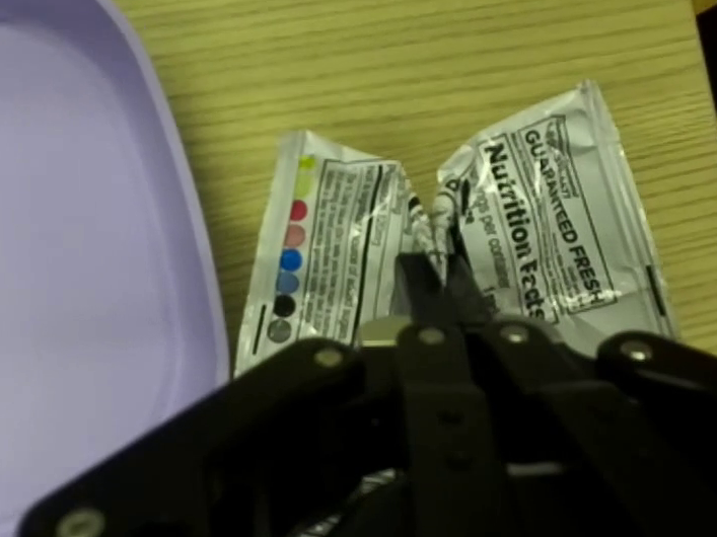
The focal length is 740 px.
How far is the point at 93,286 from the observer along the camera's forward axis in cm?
21.6

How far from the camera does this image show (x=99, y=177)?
21.5 cm

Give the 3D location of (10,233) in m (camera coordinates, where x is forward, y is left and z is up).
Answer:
(0.213, 0.104, 0.010)

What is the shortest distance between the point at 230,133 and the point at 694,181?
14.4 cm

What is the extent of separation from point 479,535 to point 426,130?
6.50 inches

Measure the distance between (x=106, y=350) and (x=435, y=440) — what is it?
0.491 feet

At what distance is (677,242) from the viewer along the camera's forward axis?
0.777 feet

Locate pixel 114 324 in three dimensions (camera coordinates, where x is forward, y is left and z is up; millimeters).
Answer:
(217, 73, -17)

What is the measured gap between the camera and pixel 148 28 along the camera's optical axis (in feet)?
0.713

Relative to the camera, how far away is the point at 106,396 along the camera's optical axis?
0.217 metres

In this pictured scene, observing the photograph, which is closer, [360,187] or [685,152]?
[360,187]

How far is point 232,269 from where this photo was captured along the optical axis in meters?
0.222

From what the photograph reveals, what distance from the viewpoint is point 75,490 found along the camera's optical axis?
0.090 metres

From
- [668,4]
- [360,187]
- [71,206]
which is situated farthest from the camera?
[668,4]

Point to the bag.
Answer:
[555, 218]

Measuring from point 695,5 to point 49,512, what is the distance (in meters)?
1.130

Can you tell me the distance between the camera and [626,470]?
9.0 centimetres

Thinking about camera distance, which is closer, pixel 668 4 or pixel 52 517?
pixel 52 517
